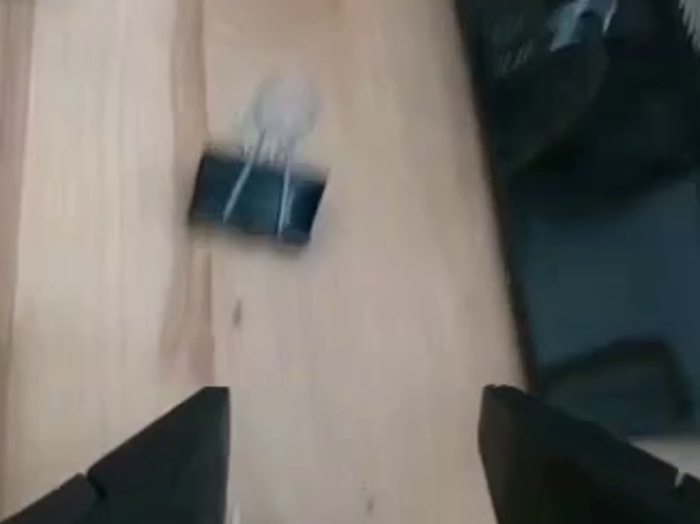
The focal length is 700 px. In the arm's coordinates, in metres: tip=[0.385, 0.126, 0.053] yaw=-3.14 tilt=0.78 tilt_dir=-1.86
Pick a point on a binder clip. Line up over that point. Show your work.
Binder clip: pixel (574, 22)
Where the gripper would land: (256, 469)
Offset right in the image ~ 0.078 m
Offset up in the image ~ 0.120 m
Image right, in the arm's axes = (cos(yaw), sin(yaw)) = (cos(-3.14), sin(-3.14)) = (-1.000, -0.002)
Image up, in the arm's axes = (-sin(yaw), cos(yaw)) = (0.002, -1.000)
Move = offset right * image right + offset up * image up = 0.078 * (-1.000, -0.002) + 0.120 * (0.002, -1.000) = (-0.078, -0.120) m
Target = tip + move = (0.385, 0.126) + (-0.078, -0.120) = (0.307, 0.006) m
Length of the move = sqrt((-0.078)**2 + (-0.120)**2) = 0.143 m
Lined up already (within 0.02 m)? 0.143 >= 0.02, so no
